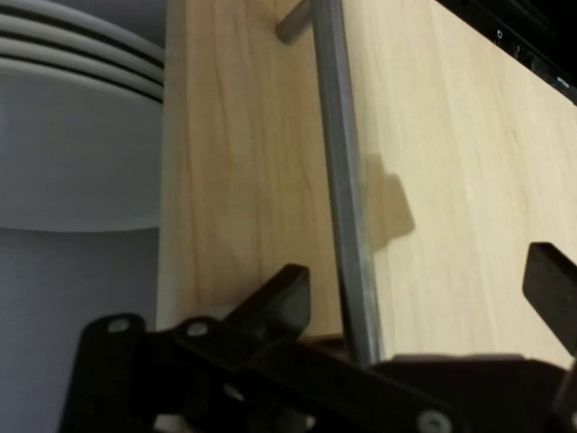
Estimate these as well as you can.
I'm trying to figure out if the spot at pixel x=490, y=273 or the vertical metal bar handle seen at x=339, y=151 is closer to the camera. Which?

vertical metal bar handle seen at x=339, y=151

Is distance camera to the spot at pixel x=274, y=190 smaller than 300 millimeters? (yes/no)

Yes.

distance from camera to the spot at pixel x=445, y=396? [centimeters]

8.4

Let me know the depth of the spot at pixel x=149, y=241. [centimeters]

41.3

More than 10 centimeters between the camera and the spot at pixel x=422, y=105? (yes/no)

Yes.

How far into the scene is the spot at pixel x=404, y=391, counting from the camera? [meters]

0.074

